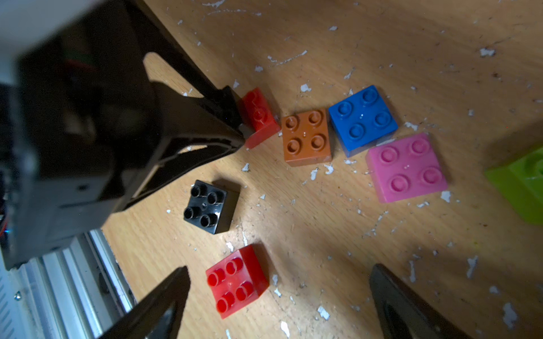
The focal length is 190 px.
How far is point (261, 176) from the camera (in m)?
0.155
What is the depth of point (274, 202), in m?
0.148
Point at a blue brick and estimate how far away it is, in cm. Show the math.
Location: (362, 119)
Edges: (349, 97), (372, 141)
Apparent size = sqrt((372 - 349)^2 + (141 - 97)^2) = 50 px
Physical size: about 3.1 cm
Depth = focal length * physical size / apparent size = 190 * 3.1 / 50 = 11.8 cm
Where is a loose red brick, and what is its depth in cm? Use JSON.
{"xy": [236, 281], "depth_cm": 12.7}
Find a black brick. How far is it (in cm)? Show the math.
Location: (209, 207)
Edges: (188, 202), (233, 215)
Apparent size = sqrt((233 - 188)^2 + (215 - 202)^2) = 47 px
Physical size: about 3.6 cm
Depth = focal length * physical size / apparent size = 190 * 3.6 / 47 = 14.6 cm
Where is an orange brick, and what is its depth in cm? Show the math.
Location: (305, 134)
Edges: (283, 140), (329, 135)
Apparent size = sqrt((329 - 283)^2 + (140 - 135)^2) = 46 px
Physical size: about 3.1 cm
Depth = focal length * physical size / apparent size = 190 * 3.1 / 46 = 12.8 cm
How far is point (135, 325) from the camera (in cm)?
6.3
